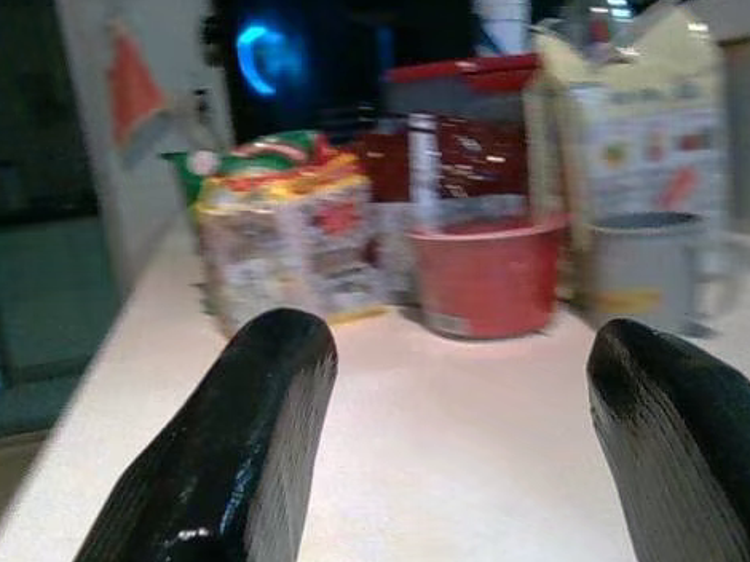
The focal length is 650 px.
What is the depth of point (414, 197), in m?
0.568
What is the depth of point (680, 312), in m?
0.451
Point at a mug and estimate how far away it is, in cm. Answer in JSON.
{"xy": [624, 288], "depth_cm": 45.5}
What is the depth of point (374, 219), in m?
0.574
